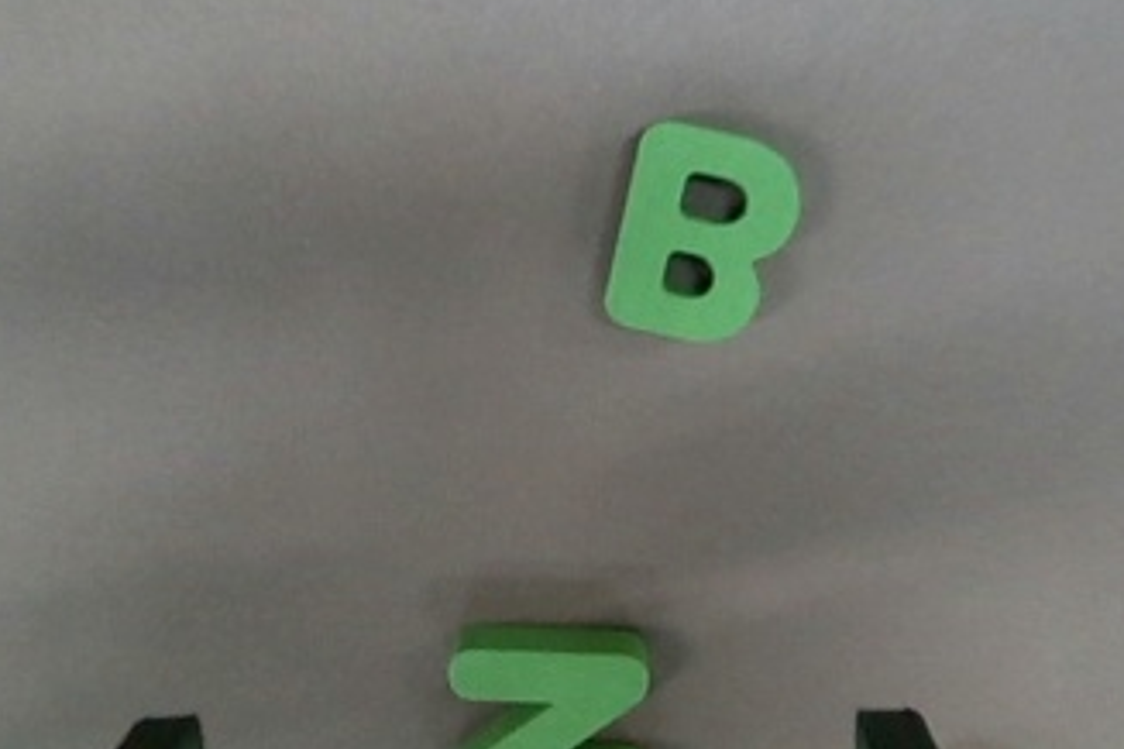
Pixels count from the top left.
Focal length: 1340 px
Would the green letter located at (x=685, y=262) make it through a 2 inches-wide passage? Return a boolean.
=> true
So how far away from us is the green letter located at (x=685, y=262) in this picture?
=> From the lens, the green letter located at (x=685, y=262) is about 7.8 inches away.
